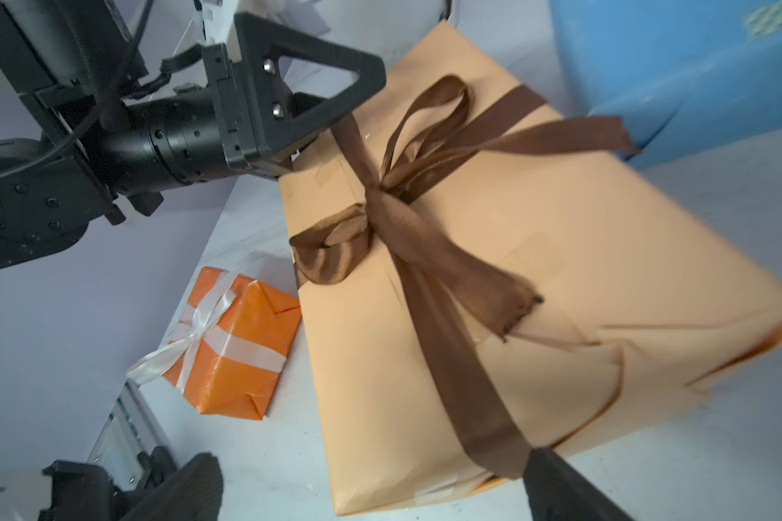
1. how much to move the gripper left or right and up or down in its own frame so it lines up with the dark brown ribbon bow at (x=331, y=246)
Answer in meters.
You'd move 0.021 m left and 0.027 m up.
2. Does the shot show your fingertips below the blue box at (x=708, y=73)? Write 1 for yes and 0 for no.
1.
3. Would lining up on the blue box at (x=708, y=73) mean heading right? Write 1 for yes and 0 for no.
1
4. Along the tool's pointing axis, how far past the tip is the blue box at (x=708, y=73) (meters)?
About 0.138 m along the axis.
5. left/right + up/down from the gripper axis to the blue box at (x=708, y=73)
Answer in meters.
You'd move 0.178 m right and 0.104 m up.
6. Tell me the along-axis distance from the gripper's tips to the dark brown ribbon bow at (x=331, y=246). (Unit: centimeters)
Roughly 10.0 cm ahead of the tips.
